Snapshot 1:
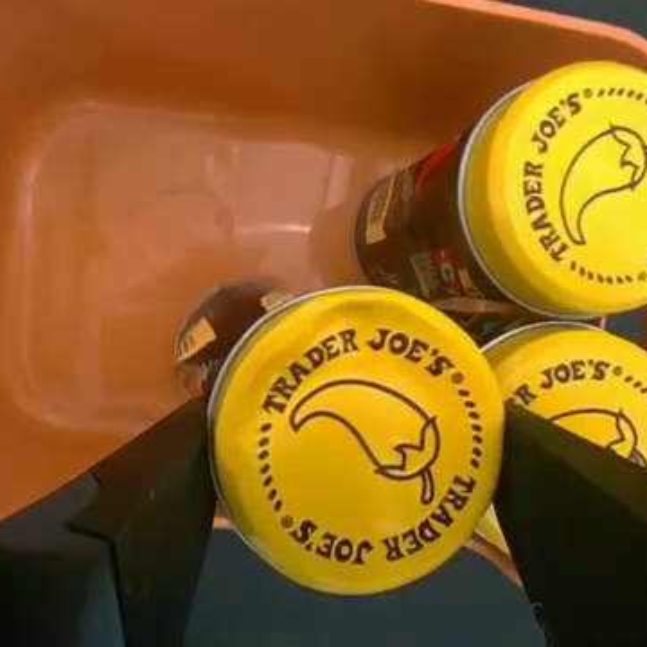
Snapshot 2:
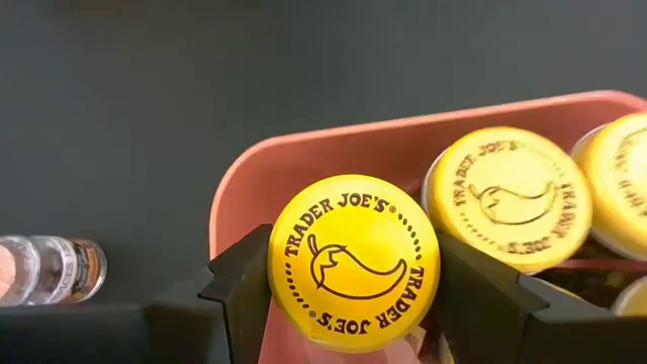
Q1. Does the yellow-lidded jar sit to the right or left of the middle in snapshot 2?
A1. Right.

